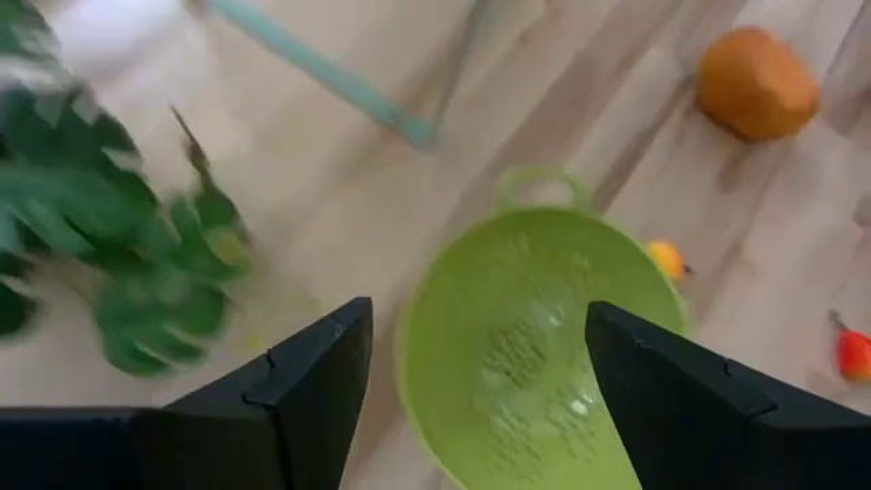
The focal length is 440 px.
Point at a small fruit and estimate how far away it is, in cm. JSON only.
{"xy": [845, 351], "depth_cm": 30.8}
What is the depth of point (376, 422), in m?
0.266
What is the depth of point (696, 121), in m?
0.350
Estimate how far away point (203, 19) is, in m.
0.305
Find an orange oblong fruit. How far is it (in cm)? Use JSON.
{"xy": [757, 87], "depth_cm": 31.1}
